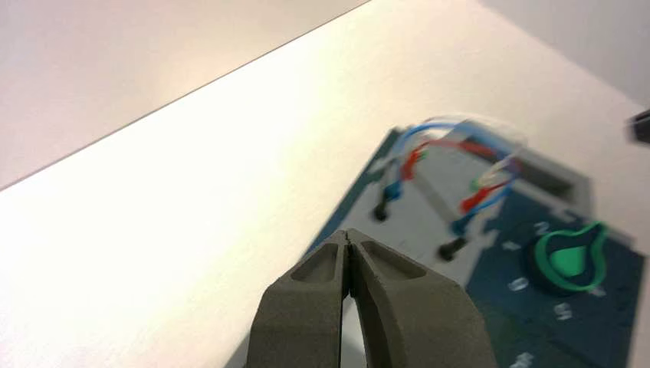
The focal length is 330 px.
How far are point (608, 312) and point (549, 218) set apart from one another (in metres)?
0.074

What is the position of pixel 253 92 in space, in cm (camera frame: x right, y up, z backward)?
(-9.2, 12.1, -43.3)

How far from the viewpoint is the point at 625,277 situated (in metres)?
0.247

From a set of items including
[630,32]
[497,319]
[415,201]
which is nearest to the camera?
[497,319]

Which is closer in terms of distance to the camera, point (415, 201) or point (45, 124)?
point (415, 201)

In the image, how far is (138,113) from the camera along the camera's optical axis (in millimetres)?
405

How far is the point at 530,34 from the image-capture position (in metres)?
0.496

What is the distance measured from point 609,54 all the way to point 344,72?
0.385 m

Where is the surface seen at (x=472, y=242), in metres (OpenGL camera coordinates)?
(0.114, -0.044, -0.254)

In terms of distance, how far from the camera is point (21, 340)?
0.294 meters

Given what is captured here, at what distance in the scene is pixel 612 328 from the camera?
22.9 centimetres

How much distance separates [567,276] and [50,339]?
424mm

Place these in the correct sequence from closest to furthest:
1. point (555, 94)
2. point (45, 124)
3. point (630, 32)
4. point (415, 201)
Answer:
point (415, 201)
point (45, 124)
point (555, 94)
point (630, 32)

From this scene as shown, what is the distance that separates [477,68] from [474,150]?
22.9 cm

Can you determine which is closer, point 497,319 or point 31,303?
point 497,319

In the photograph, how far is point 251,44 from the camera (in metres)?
0.464

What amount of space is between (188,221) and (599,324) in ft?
1.183

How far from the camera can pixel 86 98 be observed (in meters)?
0.409

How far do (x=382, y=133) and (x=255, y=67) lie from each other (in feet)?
0.648

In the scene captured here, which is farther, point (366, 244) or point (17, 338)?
point (17, 338)

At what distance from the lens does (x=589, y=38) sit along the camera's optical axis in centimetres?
48.9

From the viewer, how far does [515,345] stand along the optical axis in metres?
0.222

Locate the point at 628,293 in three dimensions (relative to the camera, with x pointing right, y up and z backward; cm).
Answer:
(22.3, -7.9, -24.1)
